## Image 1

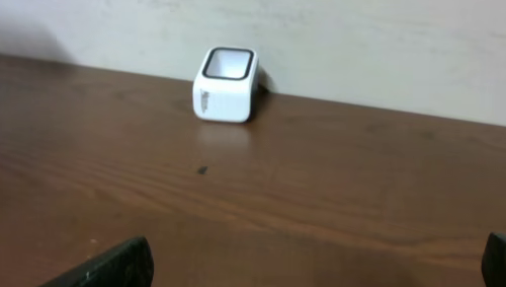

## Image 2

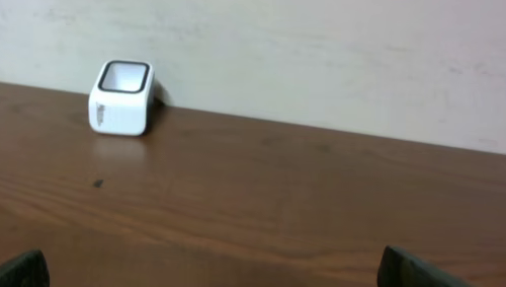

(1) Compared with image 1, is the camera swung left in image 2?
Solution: No
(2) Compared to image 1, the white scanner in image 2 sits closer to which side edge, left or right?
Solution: Left
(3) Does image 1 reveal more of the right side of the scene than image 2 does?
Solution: No
